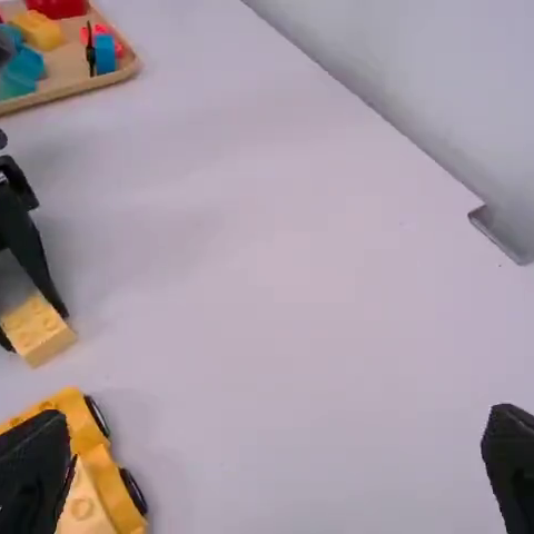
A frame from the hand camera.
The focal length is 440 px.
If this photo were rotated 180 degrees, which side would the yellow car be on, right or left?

Right

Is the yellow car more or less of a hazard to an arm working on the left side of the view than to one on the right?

More

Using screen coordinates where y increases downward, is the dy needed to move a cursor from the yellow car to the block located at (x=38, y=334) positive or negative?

Negative

